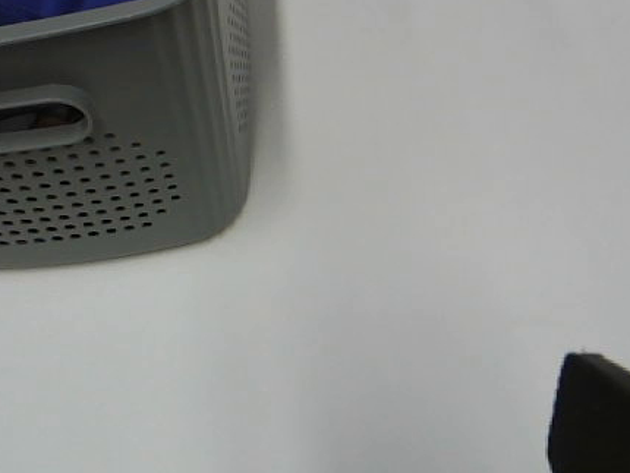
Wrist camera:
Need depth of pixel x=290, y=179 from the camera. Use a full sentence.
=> Pixel x=290, y=179 has a depth from the camera of 46 centimeters.
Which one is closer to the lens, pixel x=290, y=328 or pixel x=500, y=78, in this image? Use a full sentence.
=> In the depth comparison of pixel x=290, y=328 and pixel x=500, y=78, the closer one is pixel x=290, y=328.
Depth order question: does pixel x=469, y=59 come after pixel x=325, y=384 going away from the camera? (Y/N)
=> Y
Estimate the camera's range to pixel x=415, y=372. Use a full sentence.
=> Looking through the camera, pixel x=415, y=372 is about 39 centimeters away.
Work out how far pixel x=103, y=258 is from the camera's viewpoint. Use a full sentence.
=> The depth at pixel x=103, y=258 is 42 centimeters.
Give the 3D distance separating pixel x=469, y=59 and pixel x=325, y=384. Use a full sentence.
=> The distance separating pixel x=469, y=59 and pixel x=325, y=384 is roughly 26 centimeters.
